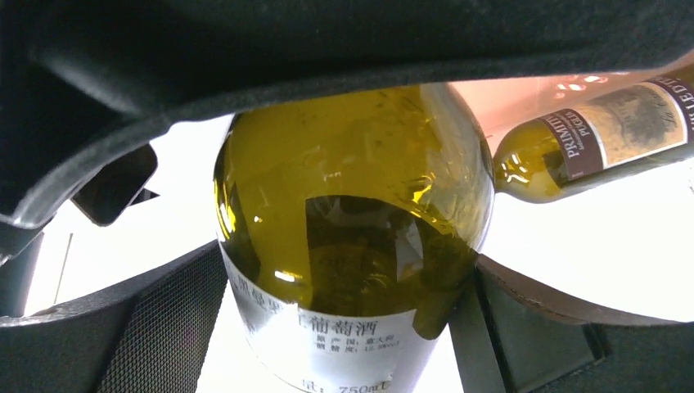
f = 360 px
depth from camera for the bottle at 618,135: The camera depth at the bottle at 618,135 is 26.5 centimeters.
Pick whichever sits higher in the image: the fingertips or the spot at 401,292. In the image, the fingertips appear higher than the spot at 401,292.
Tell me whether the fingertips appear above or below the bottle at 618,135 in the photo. The fingertips appear below the bottle at 618,135 in the photo.
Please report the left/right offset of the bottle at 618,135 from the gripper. The arm's lateral step to align the jaws with the bottle at 618,135 is 21.1 centimeters to the right.
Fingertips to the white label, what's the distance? From the fingertips, the distance to the white label comes to 5.7 centimeters.
